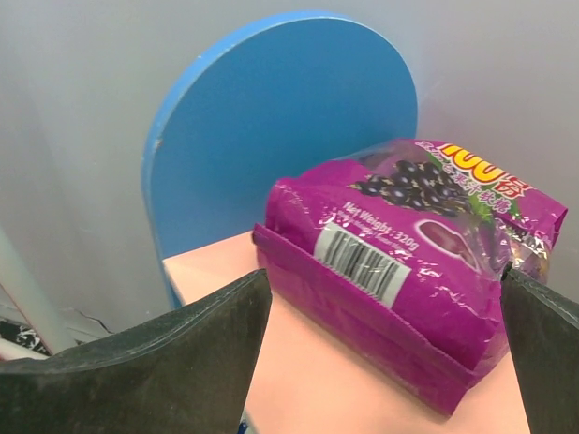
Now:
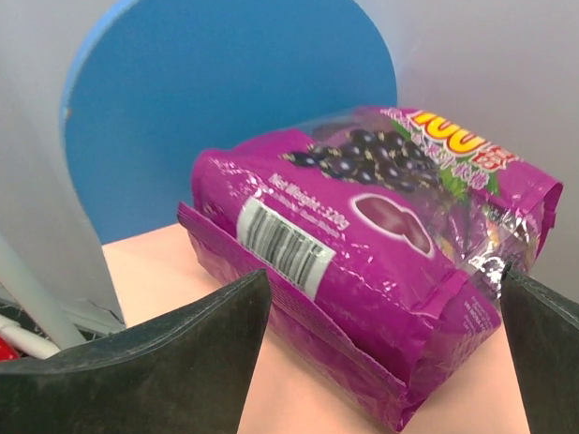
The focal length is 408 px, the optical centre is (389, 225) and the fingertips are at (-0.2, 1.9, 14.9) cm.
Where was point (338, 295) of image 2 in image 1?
[414, 304]
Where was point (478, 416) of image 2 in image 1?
[510, 403]
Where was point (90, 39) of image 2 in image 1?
[187, 81]
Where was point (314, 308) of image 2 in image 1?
[391, 315]
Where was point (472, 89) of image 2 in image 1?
[484, 123]
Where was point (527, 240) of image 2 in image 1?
[545, 257]
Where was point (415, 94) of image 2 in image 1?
[434, 126]
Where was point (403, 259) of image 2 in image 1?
[464, 274]
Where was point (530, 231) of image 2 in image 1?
[547, 249]
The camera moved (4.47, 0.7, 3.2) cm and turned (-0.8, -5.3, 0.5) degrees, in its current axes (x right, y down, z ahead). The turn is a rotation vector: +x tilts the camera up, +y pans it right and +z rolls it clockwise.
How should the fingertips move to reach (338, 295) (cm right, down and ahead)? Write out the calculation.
Same point in image 1: (414, 304)
Lens distortion: small
With the camera's turn undone = (414, 304) rotated by (0.8, 5.3, -0.5) degrees = (453, 298)
Shift in x = 453 − 338 = 115 px
Pixels from centre = 453 − 389 = 64 px
Depth = (focal length × move right − pixels from centre × move ahead) ÷ shift = (408 × 4.47 − 64 × 3.2) ÷ 115 = (1823.76 − 204.8) ÷ 115 = 1618.96 ÷ 115 = 14.1 cm
Right of the camera = (x − centre x) × depth ÷ focal length = (338 − 389) × 14.1 ÷ 408 = -1.8 cm
Down from the camera = (y − centre y) × depth ÷ focal length = (295 − 225) × 14.1 ÷ 408 = 2.4 cm
From the fingertips = (right, down, depth) − fingertips = (-1.8, 2.4, 14.1) − (-0.2, 1.9, 14.9) = (-1.6, 0.5, -0.8) cm
Between the fingers? yes
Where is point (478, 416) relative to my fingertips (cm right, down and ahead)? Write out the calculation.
Same point in image 1: (510, 403)
Lens distortion: small
With the camera's turn undone = (510, 403) rotated by (0.8, 5.3, -0.5) degrees = (553, 401)
Shift in x = 553 − 478 = 75 px
Pixels from centre = 553 − 389 = 164 px
Depth = (focal length × move right − pixels from centre × move ahead) ÷ shift = (408 × 4.47 − 164 × 3.2) ÷ 75 = (1823.76 − 524.8) ÷ 75 = 1298.96 ÷ 75 = 17.3 cm
Right of the camera = (x − centre x) × depth ÷ focal length = (478 − 389) × 17.3 ÷ 408 = 3.8 cm
Down from the camera = (y − centre y) × depth ÷ focal length = (416 − 225) × 17.3 ÷ 408 = 8.1 cm
From the fingertips = (right, down, depth) − fingertips = (3.8, 8.1, 17.3) − (-0.2, 1.9, 14.9) = (4.0, 6.2, 2.4) cm
Between the fingers? no
